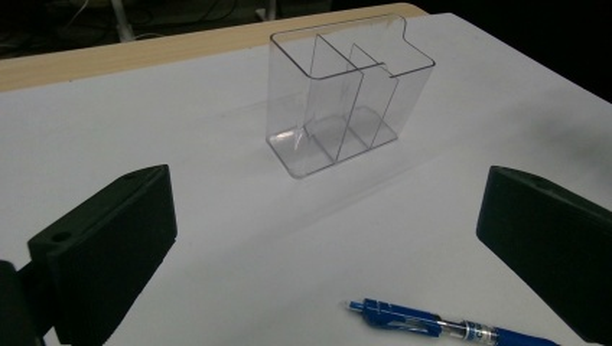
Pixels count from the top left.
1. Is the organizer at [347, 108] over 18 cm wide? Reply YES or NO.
NO
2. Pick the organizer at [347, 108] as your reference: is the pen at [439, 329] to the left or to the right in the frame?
right
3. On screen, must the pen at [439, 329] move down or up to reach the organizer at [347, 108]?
up
